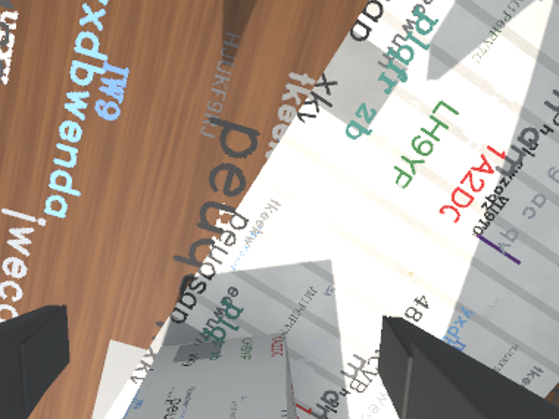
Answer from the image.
the point at [196, 99] lateral side relative to the gripper: left
lateral and vertical fingertip move to the point at [350, 87]: right: 6 centimetres, up: 8 centimetres
lens-to-point at [350, 87] distance: 24 centimetres
